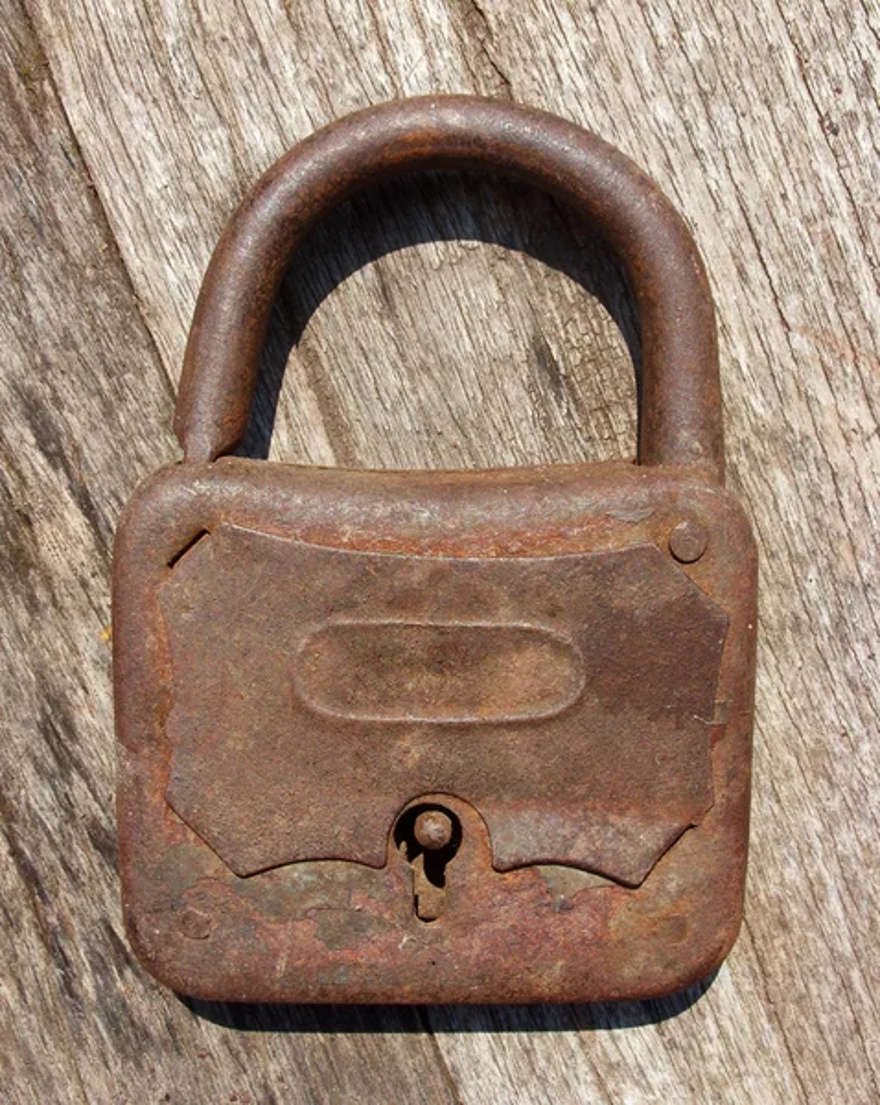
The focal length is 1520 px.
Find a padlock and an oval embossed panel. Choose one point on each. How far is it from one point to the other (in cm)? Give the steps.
Padlock: at (439, 649), depth ≈ 18.3 cm
Oval embossed panel: at (439, 671), depth ≈ 18.4 cm
Gap across the image ≈ 0.3 cm
Depth gap = 18.4 - 18.3 = 0.1 cm
Straight-line distance = √(gap across the image² + depth gap²) = √(0.3² + 0.1²) = 0.3 cm
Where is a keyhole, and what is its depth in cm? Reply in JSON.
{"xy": [428, 855], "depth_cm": 19.0}
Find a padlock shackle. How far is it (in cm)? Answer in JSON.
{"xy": [459, 148], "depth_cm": 18.2}
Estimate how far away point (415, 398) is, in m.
0.205
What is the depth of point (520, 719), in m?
0.183
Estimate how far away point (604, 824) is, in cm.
18.5
